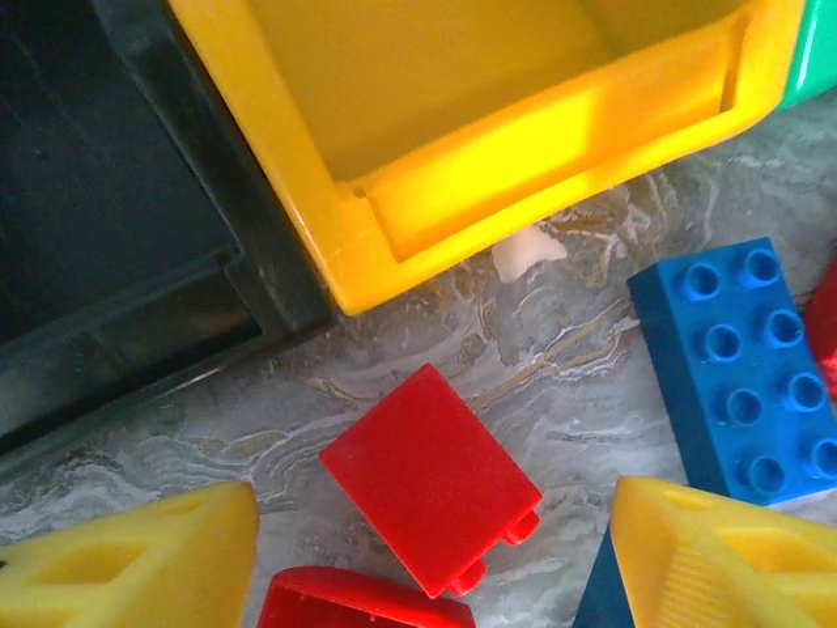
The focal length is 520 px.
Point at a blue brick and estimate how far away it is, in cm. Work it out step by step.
Pixel: (748, 408)
Opposite edges: (701, 253), (777, 502)
Size in pixels = √((777 − 701)² + (502 − 253)²) = 260 px
Physical size ≈ 6.3 cm
Depth = focal length × physical size / size in pixels = 520 × 6.3 / 260 = 12.6 cm
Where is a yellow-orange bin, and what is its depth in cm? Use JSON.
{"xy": [416, 130], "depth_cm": 15.2}
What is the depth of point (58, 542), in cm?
6.8
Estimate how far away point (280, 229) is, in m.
0.098
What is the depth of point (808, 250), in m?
0.153
